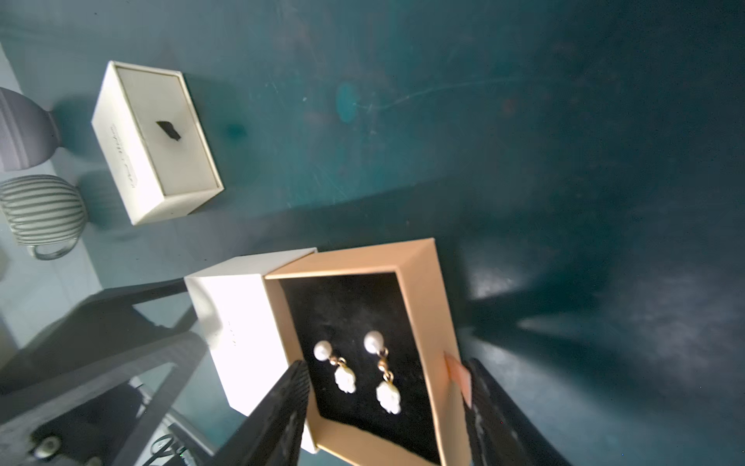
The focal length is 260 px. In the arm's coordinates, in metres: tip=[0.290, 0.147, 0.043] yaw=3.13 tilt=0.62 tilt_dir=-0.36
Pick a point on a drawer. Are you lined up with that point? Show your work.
Drawer: pixel (419, 290)
Going straight down, the gripper lands at: (401, 349)
Gap right in the image ≈ 0.009 m
Gap up in the image ≈ 0.030 m
Image right, in the arm's axes = (cos(yaw), sin(yaw)) = (cos(3.13), sin(3.13)) = (-1.000, 0.012)
Image up, in the arm's axes = (-sin(yaw), cos(yaw)) = (-0.012, -1.000)
Move = gap right · image right + gap up · image up = 0.009 · (-1.000, 0.012) + 0.030 · (-0.012, -1.000) = (-0.009, -0.030) m
New position = tip + move = (0.290, 0.147) + (-0.009, -0.030) = (0.281, 0.117) m
Distance to move = √((-0.009)² + (-0.030)²) = 0.031 m
Lined up (within 0.02 m)? 0.031 ≥ 0.02, so no
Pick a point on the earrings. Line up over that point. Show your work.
Earrings: pixel (388, 397)
Going straight down, the gripper lands at: (401, 349)
Gap right in the image ≈ -0.004 m
Gap up in the image ≈ -0.022 m
Image right, in the arm's axes = (cos(yaw), sin(yaw)) = (cos(3.13), sin(3.13)) = (-1.000, 0.012)
Image up, in the arm's axes = (-sin(yaw), cos(yaw)) = (-0.012, -1.000)
Move = gap right · image right + gap up · image up = -0.004 · (-1.000, 0.012) + (-0.022) · (-0.012, -1.000) = (0.004, 0.022) m
New position = tip + move = (0.290, 0.147) + (0.004, 0.022) = (0.294, 0.169) m
Distance to move = √(0.004² + 0.022²) = 0.022 m
Lined up before moving (within 0.02 m)? 0.022 ≥ 0.02, so no
